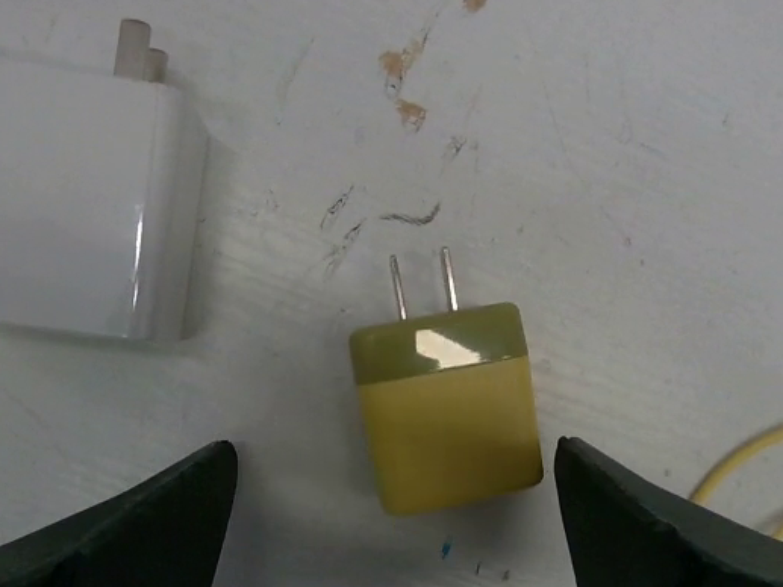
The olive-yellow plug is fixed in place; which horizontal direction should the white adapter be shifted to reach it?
right
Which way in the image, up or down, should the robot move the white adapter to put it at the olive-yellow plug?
down
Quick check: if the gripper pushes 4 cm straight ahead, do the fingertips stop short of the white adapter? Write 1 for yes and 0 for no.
0
